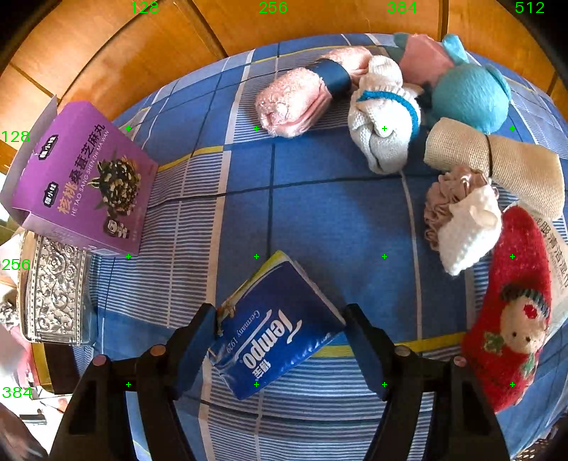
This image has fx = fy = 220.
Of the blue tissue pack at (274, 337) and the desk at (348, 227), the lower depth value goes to the blue tissue pack.
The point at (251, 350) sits 0.10 meters from the camera.
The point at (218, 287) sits 0.14 meters from the camera.
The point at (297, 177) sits 0.15 meters from the camera.
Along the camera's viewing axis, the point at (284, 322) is 0.10 meters out.
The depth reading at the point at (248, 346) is 0.10 meters.
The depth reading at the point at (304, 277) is 0.10 meters.
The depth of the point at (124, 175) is 0.15 meters.
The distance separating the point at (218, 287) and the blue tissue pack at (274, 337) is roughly 0.06 meters.
